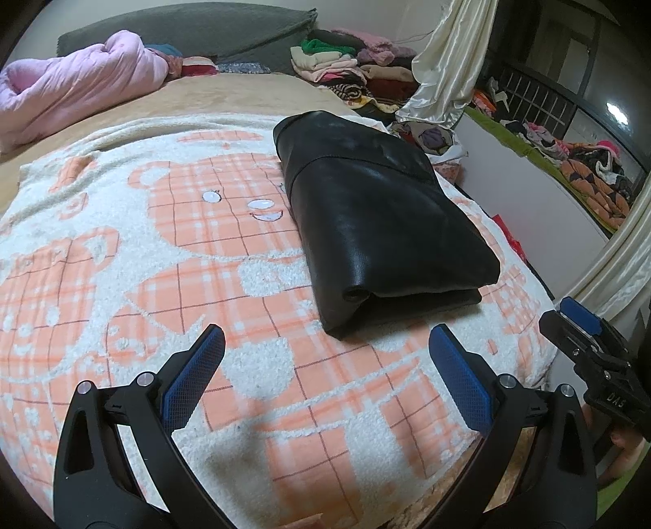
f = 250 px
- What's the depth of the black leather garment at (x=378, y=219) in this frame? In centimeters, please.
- It's about 20.2 cm away.
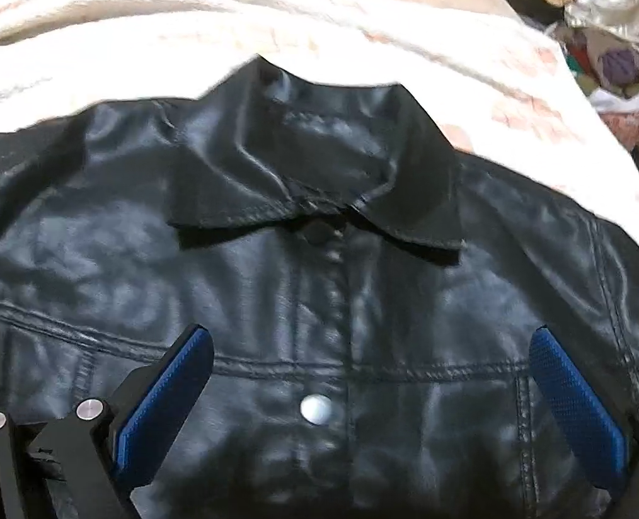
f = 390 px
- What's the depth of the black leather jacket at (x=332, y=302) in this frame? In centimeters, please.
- It's about 21.2 cm away.
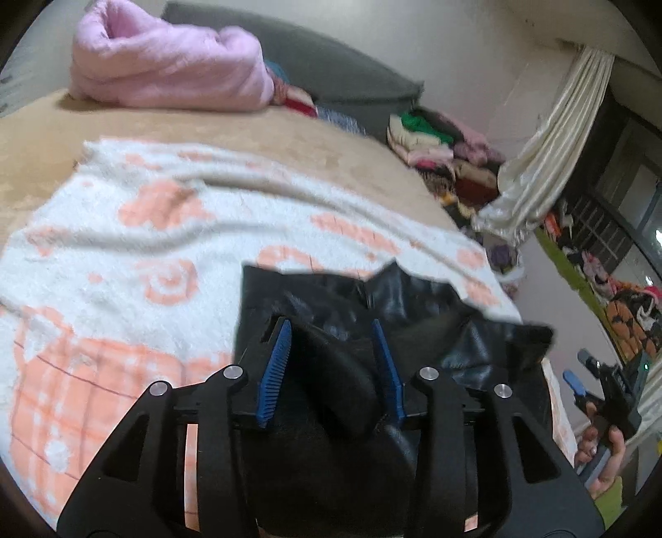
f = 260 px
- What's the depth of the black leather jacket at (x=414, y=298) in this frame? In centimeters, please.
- It's about 33.3 cm away.
